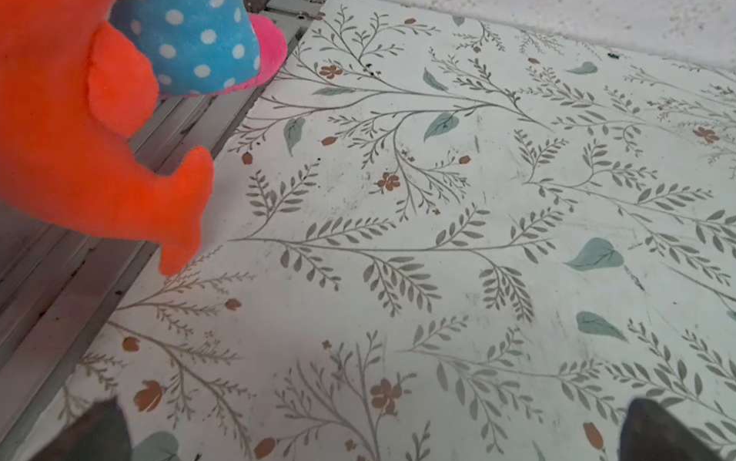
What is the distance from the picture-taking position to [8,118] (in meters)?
0.161

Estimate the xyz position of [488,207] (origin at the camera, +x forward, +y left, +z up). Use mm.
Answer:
(278, -65, 13)

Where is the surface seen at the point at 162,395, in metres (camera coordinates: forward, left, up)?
(0.221, 0.080, -0.058)

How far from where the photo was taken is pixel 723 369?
0.750 feet

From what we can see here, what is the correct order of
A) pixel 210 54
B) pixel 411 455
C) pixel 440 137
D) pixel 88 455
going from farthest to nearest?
pixel 440 137 > pixel 210 54 > pixel 411 455 > pixel 88 455

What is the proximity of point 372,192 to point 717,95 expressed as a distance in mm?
255

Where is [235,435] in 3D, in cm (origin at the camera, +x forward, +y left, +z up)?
(21.3, 4.9, -6.9)

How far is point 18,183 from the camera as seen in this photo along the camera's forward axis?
181mm

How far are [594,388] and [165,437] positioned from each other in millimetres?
169

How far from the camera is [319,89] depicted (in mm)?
334

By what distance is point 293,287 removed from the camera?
0.817ft

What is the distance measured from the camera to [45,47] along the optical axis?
15.2 cm

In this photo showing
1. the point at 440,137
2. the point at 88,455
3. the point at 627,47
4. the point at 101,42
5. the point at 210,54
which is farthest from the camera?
the point at 627,47

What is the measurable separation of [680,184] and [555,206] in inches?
3.16

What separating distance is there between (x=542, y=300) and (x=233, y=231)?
0.153 metres

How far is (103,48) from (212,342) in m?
0.120

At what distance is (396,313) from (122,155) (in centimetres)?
13.0

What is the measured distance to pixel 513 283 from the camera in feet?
0.827

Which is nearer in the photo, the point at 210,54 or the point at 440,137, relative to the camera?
the point at 210,54

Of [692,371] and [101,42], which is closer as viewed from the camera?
[101,42]

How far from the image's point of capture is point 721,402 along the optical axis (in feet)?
0.724

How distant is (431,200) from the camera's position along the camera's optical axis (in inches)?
11.05

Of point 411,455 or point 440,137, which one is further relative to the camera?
point 440,137
